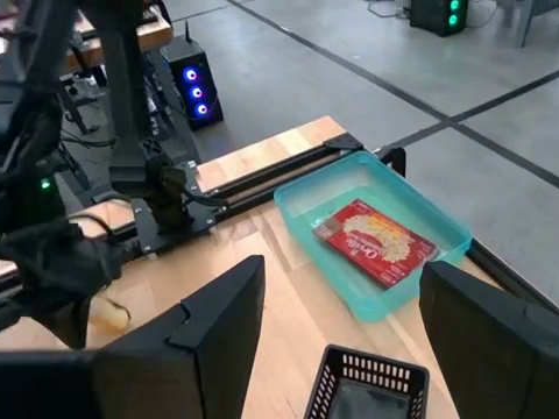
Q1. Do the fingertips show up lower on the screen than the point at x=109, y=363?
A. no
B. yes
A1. A

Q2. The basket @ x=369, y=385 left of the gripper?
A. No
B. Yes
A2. A

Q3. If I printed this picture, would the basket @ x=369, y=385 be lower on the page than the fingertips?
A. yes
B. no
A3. A

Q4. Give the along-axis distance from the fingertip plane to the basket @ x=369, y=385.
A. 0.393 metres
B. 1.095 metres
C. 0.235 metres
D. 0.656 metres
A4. C

